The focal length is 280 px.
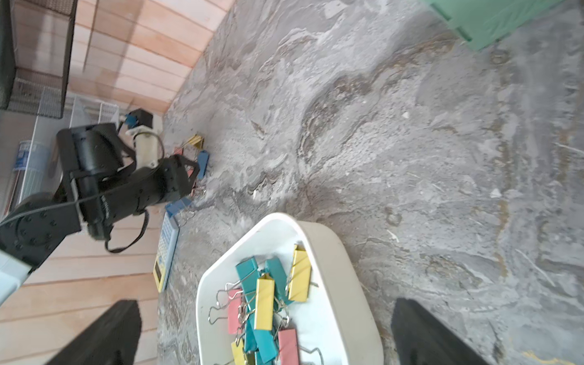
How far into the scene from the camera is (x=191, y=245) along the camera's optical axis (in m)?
0.595

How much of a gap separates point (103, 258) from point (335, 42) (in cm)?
80.8

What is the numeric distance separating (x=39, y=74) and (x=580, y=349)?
99.9cm

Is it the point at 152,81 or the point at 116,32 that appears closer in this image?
the point at 116,32

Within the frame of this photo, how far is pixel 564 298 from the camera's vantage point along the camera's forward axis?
18.1cm

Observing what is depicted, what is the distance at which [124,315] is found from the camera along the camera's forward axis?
3.37 inches

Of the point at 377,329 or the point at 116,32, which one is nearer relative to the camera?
the point at 377,329

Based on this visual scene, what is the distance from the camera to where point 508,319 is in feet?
0.655

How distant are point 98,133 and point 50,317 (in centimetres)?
58.9

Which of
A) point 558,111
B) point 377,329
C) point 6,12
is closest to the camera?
point 558,111

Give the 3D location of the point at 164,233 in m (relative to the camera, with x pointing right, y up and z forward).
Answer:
(-0.326, -0.117, 0.693)

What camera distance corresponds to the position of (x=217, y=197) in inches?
20.48

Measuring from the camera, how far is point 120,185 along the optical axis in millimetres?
352

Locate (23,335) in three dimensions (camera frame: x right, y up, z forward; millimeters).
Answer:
(-611, -323, 610)

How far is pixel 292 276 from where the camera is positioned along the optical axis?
329 millimetres

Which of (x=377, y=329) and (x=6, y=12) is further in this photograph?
(x=6, y=12)

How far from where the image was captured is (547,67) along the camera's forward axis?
0.611ft

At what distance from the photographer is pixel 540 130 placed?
0.188 m

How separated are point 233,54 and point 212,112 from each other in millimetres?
122

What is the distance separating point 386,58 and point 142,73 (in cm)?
71.9

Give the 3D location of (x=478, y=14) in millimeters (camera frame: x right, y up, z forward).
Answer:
(118, 100, 179)

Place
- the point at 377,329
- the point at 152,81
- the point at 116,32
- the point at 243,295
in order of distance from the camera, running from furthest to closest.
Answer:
the point at 152,81 > the point at 116,32 > the point at 243,295 > the point at 377,329

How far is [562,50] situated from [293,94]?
10.05 inches
